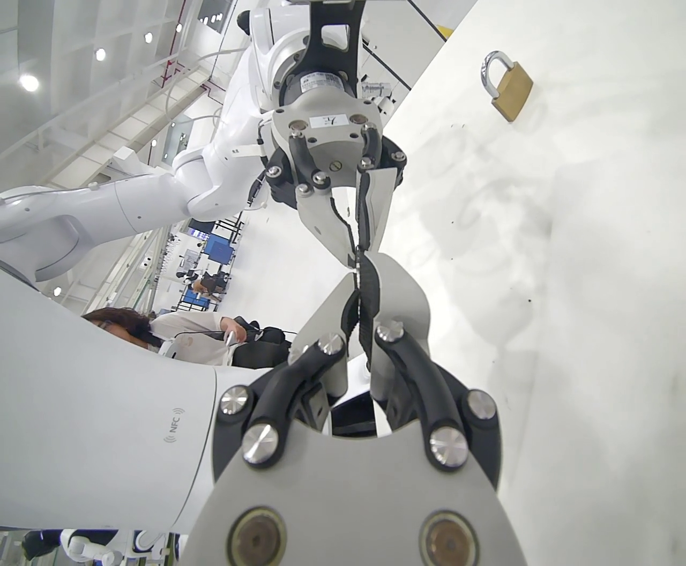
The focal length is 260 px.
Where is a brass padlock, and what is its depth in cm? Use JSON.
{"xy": [508, 83], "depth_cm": 24.2}
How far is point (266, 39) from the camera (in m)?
0.212
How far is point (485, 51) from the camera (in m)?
0.337
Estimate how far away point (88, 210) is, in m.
0.352
